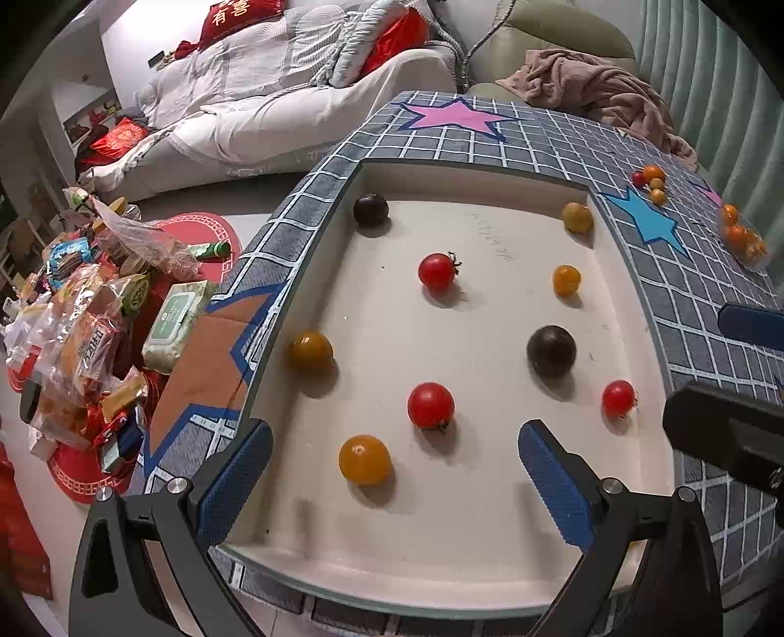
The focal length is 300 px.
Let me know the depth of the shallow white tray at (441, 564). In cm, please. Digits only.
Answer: 11
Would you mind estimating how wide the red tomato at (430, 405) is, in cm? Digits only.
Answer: 2
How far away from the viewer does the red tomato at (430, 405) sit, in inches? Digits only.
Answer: 5
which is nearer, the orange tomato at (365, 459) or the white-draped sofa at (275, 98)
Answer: orange tomato
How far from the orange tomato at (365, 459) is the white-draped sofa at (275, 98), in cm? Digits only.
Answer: 137
